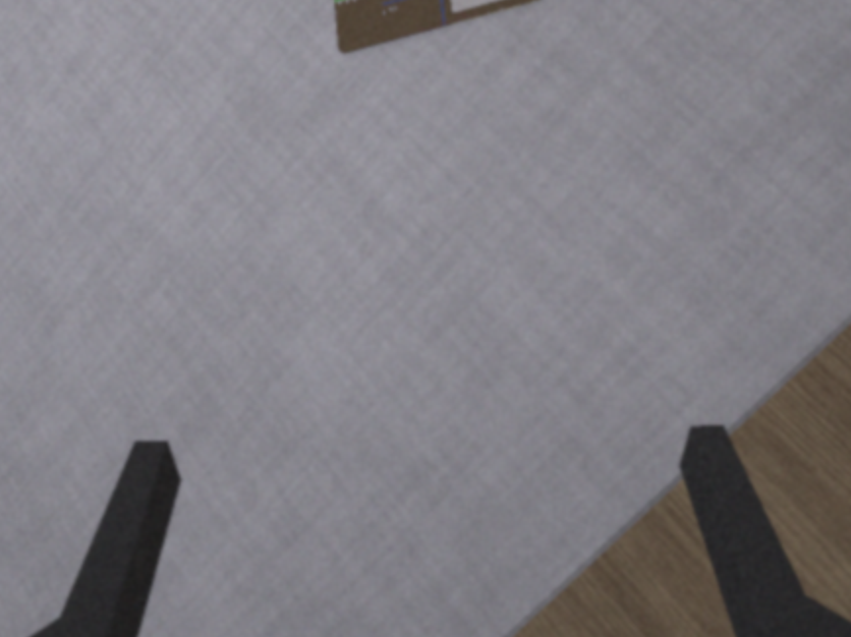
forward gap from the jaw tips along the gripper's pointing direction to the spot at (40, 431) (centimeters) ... 15.1
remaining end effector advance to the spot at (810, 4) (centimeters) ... 16.8
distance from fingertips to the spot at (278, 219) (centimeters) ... 20.6
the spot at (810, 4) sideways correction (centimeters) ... right 12.8
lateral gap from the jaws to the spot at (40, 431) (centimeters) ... left 17.3
